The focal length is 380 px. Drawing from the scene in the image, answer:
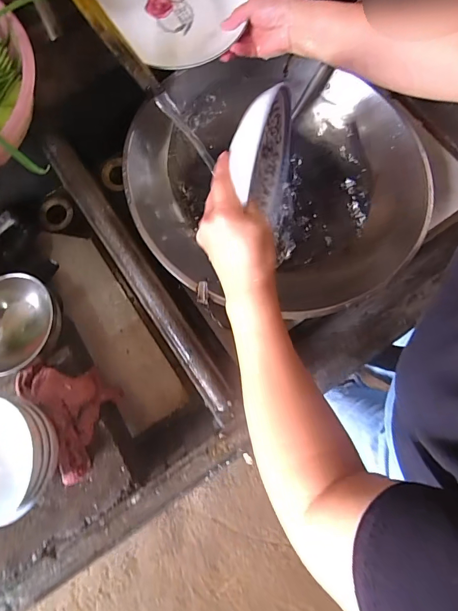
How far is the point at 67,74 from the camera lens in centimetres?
44.3

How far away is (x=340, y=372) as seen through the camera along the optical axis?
453 millimetres

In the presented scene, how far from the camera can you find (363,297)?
505 mm

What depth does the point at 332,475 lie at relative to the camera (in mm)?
298

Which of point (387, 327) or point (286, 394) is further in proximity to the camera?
point (387, 327)

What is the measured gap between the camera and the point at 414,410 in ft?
0.946

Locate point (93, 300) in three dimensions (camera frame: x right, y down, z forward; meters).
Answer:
(-0.217, -0.013, 0.580)

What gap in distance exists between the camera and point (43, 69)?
0.436 m

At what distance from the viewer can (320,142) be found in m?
0.612

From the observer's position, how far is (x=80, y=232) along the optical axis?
0.600 metres

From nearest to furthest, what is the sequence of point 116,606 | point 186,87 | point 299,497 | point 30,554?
1. point 299,497
2. point 30,554
3. point 186,87
4. point 116,606

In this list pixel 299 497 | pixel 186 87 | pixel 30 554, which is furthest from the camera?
pixel 186 87

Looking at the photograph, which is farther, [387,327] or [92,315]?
[92,315]

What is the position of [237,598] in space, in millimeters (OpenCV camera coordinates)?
(4, 753, 1156)

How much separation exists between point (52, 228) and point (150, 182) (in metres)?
0.195

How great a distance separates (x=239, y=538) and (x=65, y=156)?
1.092m

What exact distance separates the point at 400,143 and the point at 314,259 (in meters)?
0.223

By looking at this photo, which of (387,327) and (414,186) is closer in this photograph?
(387,327)

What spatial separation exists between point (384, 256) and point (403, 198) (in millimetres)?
99

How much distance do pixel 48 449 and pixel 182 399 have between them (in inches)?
9.61

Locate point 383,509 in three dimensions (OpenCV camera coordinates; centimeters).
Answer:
(8.2, 10.8, 24.8)

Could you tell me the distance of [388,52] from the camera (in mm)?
382

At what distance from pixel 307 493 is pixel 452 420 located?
0.108 metres
